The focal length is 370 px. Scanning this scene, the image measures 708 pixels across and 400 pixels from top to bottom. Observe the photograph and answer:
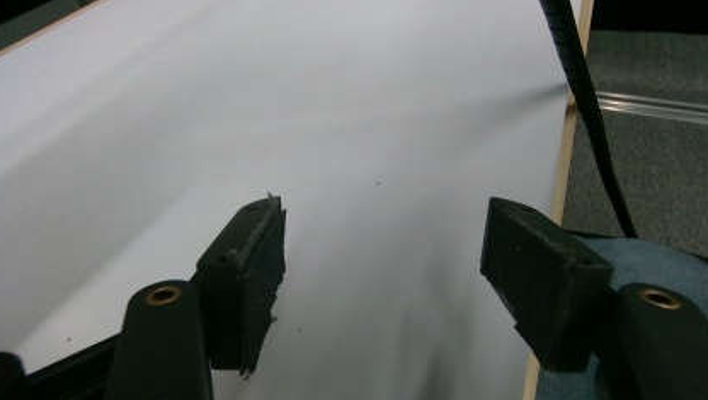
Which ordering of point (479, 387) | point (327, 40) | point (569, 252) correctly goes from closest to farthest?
point (569, 252) < point (479, 387) < point (327, 40)

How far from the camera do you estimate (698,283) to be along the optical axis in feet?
0.744

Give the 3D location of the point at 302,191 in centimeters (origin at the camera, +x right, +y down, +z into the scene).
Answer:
(-2.6, -0.4, 18.7)

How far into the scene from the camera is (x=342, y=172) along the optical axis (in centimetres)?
19.3

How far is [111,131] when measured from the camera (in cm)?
24.5

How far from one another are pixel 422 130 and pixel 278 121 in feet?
0.291

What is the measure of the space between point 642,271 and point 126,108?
1.206 ft

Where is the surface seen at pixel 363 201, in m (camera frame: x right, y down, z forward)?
(0.004, 0.001, 0.178)

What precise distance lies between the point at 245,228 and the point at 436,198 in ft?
0.370

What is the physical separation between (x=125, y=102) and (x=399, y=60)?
0.202 metres

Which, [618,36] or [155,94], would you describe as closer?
[155,94]

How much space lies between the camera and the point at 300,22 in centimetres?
31.5

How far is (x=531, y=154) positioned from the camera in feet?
0.604

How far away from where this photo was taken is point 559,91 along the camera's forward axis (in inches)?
8.40

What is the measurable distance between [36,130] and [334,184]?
0.233m

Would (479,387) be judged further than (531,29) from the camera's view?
No

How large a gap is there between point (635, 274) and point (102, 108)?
0.384m

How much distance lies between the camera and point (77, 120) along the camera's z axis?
0.857 ft

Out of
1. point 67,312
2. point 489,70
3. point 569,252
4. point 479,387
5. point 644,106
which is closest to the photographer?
point 569,252

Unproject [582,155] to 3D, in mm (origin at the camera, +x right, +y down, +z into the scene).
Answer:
(560, -108, 901)

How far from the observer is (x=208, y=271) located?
0.068 meters

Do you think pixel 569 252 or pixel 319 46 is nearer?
pixel 569 252

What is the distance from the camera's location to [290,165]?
0.659 ft
